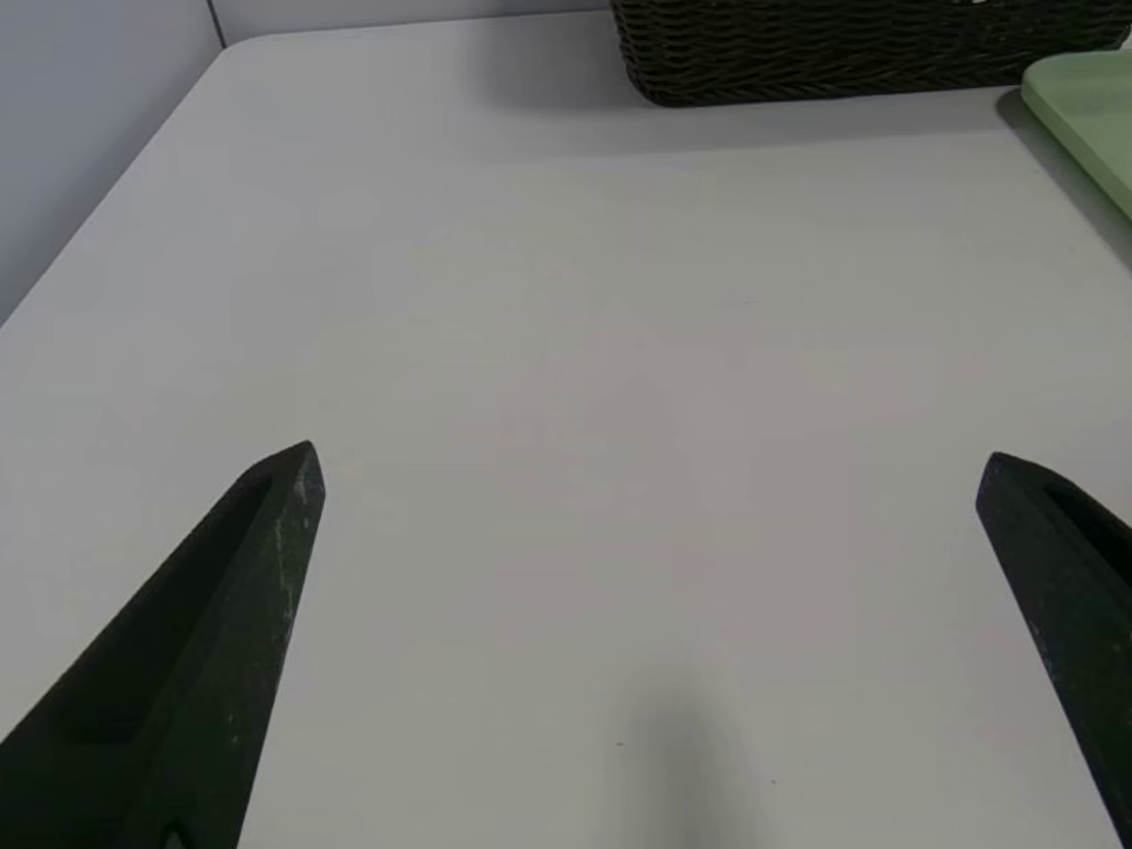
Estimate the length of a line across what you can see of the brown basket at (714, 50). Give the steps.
Physical size ≈ 21.0 cm
Edge pixels: (622, 51), (1067, 51)
Size in pixels = 1067 − 622 = 445 px
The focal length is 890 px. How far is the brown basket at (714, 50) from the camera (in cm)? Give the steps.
Depth = focal length × physical size ÷ size in pixels = 890 × 21.0 ÷ 445 = 42.0 cm
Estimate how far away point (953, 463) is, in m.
0.247
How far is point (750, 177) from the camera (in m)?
0.378
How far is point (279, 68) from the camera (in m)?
0.518
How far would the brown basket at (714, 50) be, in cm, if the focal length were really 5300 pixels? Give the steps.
Depth = focal length × physical size ÷ size in pixels = 5300 × 21.0 ÷ 445 = 250.1 cm
